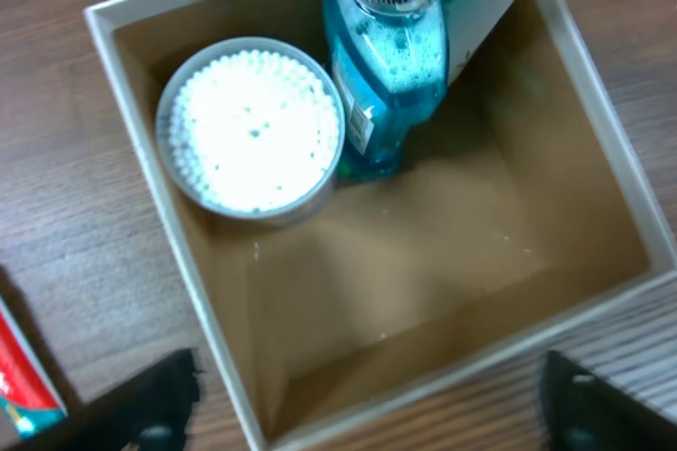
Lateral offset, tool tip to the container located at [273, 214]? left: 41 mm
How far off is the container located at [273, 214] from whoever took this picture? 176 mm
